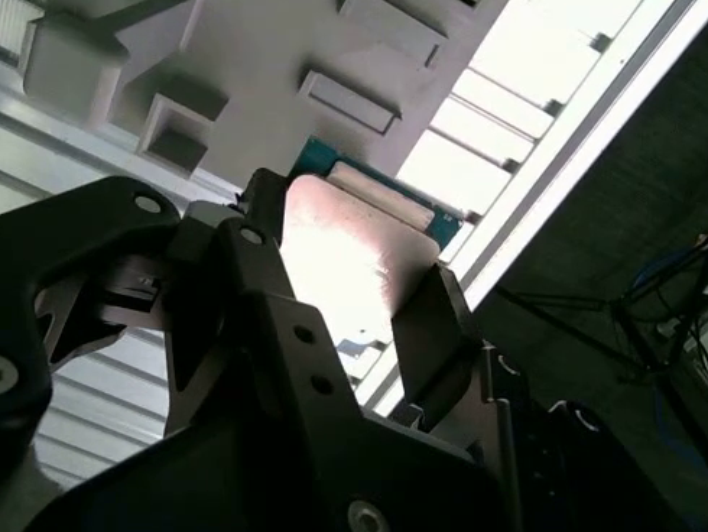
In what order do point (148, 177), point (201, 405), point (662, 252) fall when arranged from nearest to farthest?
1. point (201, 405)
2. point (148, 177)
3. point (662, 252)

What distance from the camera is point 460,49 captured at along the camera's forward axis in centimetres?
31.3

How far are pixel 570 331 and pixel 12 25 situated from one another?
3.642 ft

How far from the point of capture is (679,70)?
1.133 m

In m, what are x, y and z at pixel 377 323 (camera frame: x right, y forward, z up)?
(0.007, 0.164, -0.016)

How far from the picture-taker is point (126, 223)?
98mm

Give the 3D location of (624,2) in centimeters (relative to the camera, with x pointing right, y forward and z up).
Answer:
(14.0, 30.9, 13.7)

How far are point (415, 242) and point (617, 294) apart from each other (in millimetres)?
1367

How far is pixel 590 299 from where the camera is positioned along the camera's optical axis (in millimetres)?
1366

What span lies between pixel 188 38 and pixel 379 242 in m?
0.222

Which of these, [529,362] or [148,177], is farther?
[529,362]

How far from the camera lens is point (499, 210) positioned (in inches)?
14.60

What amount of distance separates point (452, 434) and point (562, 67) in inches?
10.78

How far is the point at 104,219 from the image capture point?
0.315ft

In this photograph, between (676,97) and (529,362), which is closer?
(676,97)

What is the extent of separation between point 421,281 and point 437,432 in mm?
48

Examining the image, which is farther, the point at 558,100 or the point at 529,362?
the point at 529,362

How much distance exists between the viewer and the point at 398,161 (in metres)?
0.348

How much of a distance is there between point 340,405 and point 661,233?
1402 millimetres

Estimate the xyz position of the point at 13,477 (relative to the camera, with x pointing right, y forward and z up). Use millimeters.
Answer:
(-39, 62, -24)

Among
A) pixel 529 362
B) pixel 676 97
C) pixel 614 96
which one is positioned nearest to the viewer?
pixel 614 96

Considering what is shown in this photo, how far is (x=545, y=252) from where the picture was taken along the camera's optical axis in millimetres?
1323

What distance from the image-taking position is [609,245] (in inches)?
51.85
